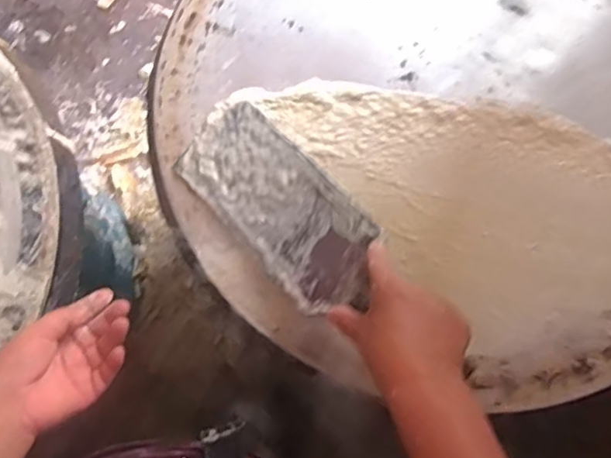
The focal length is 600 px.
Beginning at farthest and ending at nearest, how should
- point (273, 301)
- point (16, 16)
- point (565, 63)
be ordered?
point (16, 16)
point (565, 63)
point (273, 301)

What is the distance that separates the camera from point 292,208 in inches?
23.79

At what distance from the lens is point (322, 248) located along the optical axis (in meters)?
0.589

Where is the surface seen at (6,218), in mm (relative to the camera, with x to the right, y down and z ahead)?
(-323, -11, 628)

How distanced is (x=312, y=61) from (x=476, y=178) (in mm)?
214

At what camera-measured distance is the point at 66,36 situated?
144.6cm

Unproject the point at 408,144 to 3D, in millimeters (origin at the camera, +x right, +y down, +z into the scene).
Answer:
(107, -91, 637)

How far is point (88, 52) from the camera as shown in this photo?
1.446 m

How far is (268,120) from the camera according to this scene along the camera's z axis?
2.043 feet

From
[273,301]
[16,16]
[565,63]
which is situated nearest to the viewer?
[273,301]

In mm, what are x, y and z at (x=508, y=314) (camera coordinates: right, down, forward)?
(193, 78, 617)

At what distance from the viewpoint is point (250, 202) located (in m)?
0.614

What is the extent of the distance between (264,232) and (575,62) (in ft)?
1.298

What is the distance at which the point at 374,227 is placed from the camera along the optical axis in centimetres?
57.9

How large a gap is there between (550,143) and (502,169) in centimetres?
5.8

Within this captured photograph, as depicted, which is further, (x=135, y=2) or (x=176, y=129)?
(x=135, y=2)

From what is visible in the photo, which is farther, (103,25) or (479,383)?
(103,25)

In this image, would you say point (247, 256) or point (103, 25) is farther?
point (103, 25)

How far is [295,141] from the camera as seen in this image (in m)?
0.633

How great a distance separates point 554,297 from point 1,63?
656 mm

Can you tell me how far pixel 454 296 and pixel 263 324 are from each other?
0.189 metres

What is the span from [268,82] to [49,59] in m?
1.035

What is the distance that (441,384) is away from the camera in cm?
43.6
